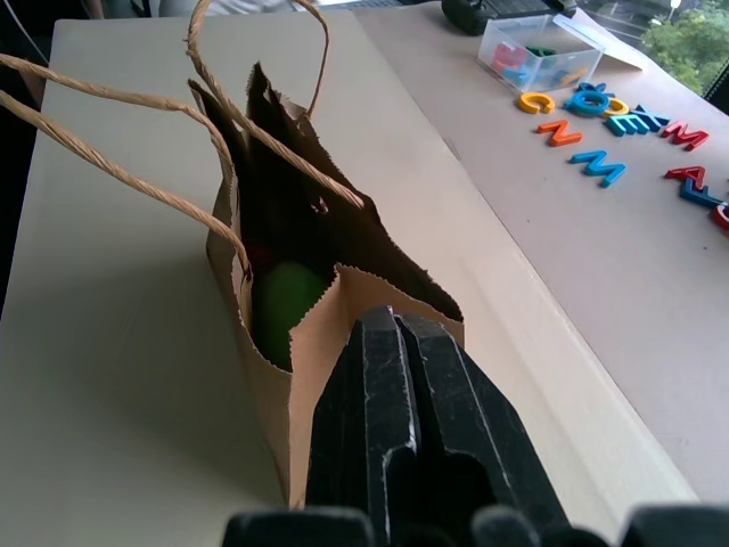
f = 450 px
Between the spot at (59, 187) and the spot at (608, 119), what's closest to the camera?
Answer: Checking the spot at (59, 187) against the spot at (608, 119), the one with less depth is the spot at (59, 187).
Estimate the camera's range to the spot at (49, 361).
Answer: The picture puts the spot at (49, 361) at a depth of 27.6 cm.
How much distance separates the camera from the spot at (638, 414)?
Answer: The distance between the lens and the spot at (638, 414) is 28.8 cm.
